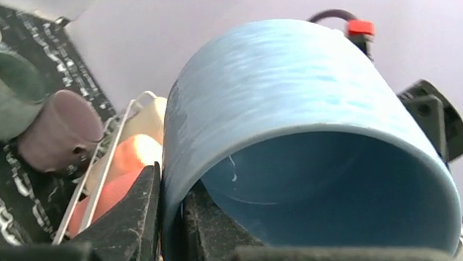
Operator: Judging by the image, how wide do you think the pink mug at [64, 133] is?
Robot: Approximately 7.8cm
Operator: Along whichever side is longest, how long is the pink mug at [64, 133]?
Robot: Approximately 11.6cm
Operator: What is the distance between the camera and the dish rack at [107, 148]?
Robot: Approximately 50.4cm
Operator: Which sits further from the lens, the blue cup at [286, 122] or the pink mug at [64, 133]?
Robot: The pink mug
